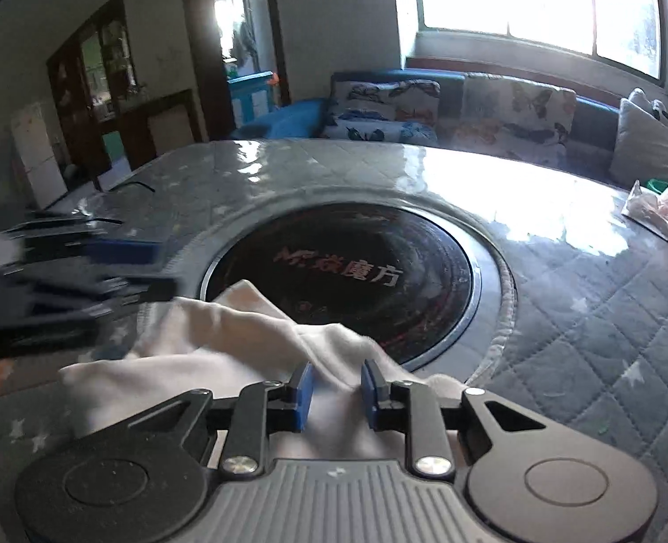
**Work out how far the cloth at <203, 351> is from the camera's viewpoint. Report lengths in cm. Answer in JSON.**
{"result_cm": 18}

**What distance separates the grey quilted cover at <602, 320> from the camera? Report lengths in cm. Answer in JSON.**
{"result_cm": 19}

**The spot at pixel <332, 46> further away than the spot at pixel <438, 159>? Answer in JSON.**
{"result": true}

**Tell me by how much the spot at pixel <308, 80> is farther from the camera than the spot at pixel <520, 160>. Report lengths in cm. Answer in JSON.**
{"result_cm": 52}

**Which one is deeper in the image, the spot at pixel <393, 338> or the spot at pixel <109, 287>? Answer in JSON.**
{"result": "spot at pixel <393, 338>"}

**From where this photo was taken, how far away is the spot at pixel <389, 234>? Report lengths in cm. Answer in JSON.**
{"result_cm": 31}

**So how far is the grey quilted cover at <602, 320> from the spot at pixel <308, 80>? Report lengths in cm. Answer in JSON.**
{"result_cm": 217}

